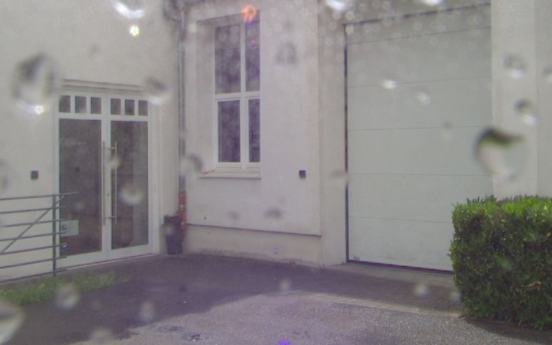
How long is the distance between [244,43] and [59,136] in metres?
3.22

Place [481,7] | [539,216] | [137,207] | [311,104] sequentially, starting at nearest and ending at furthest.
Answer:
[539,216] < [481,7] < [311,104] < [137,207]

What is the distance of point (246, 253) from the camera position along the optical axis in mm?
10360

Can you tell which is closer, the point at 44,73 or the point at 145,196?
the point at 44,73

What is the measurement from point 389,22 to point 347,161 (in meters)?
2.01

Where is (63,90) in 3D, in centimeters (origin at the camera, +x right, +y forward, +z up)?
(-304, 956, 113)

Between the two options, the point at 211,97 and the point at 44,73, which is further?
the point at 211,97

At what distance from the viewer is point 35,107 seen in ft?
29.7

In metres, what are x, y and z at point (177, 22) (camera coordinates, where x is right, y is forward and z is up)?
(-1.63, 11.06, 2.38)

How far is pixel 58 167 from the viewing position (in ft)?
31.2

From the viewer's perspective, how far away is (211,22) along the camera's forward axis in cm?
1101

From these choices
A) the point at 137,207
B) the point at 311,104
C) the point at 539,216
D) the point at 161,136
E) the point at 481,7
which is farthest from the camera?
the point at 137,207

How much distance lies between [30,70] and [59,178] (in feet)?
4.93

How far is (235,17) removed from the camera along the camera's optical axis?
1064 centimetres

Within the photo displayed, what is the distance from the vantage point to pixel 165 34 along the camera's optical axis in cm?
1091

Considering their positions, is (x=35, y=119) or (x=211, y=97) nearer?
(x=35, y=119)

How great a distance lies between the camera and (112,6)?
1007 cm

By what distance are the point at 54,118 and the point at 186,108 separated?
2382 mm

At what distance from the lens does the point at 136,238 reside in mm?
11460

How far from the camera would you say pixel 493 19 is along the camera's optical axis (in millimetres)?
8221

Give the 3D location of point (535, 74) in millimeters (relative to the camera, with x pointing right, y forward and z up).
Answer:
(2916, 7662, 1064)

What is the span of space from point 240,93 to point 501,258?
589 cm

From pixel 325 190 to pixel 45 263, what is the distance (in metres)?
3.95
